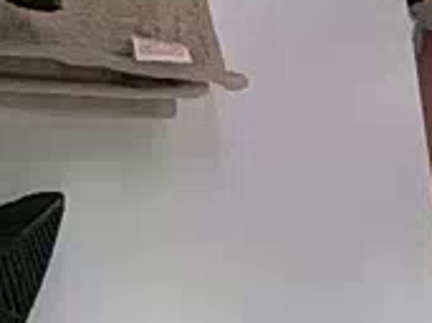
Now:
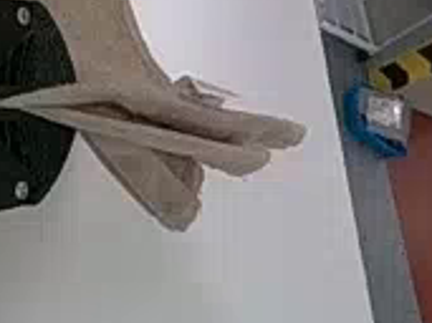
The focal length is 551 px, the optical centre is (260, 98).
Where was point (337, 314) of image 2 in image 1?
[414, 236]
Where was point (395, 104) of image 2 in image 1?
[410, 21]
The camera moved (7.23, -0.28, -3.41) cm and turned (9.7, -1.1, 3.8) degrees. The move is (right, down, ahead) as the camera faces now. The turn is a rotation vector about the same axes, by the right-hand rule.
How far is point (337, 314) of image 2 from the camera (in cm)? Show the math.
In image 1: (414, 236)
Lens distortion: small
Corrected for the turn = (414, 236) rotated by (-9.7, 1.1, -3.8) degrees = (447, 330)
Shift in x = 447 - 337 = 110 px
Pixels from centre = 447 - 260 = 187 px
Depth = (focal length * move right - pixels from centre * move ahead) / shift = (551 * 7.23 - 187 * (-3.41)) / 110 = (3983.73 - (-637.67)) / 110 = 4621.4 / 110 = 42.0 cm
